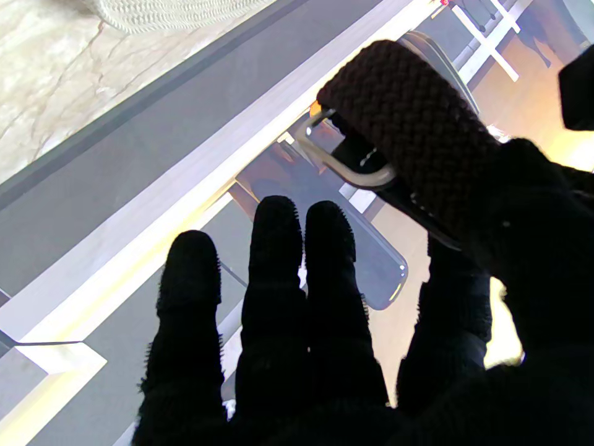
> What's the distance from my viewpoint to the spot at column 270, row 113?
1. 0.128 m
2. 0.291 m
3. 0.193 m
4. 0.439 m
4. 0.439 m
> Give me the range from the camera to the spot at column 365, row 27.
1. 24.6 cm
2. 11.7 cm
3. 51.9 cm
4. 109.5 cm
3. 51.9 cm
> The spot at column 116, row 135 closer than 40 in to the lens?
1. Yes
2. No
1. Yes
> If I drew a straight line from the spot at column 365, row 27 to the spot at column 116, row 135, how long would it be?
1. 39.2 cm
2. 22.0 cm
1. 39.2 cm
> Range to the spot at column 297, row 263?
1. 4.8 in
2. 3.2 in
1. 4.8 in
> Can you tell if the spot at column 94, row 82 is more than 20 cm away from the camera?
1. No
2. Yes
2. Yes
